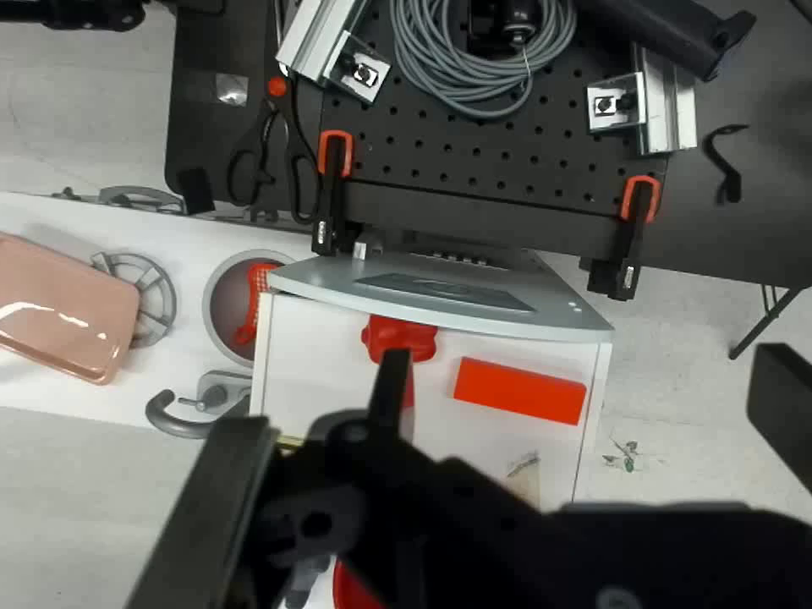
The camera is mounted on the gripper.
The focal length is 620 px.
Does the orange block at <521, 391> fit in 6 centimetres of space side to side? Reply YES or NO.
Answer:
YES.
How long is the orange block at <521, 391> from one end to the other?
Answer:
9.2 centimetres.
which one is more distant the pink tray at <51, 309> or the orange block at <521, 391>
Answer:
The pink tray.
